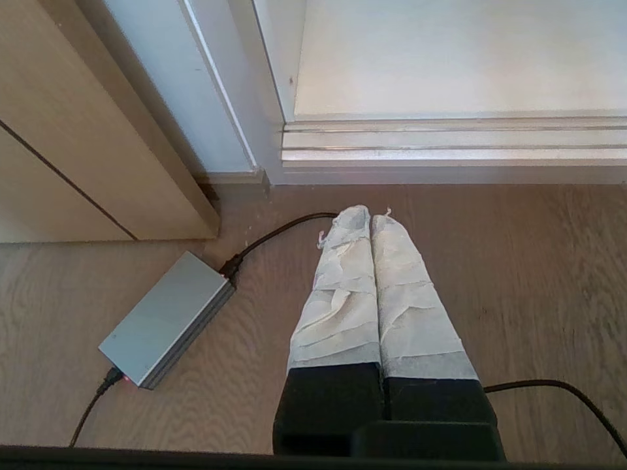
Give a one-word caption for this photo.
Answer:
Gripper
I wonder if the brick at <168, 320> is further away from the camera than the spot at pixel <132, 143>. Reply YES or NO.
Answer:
YES
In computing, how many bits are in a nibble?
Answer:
Four bits
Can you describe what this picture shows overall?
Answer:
A black gripper with its two fingers wrapped in pale tape points across a brown wood-look floor. To its left lies a grey metal box with dark cables plugged into both ends. Beyond are a light wooden panel, a white wall and frame, and a white area with tracks along its edge.
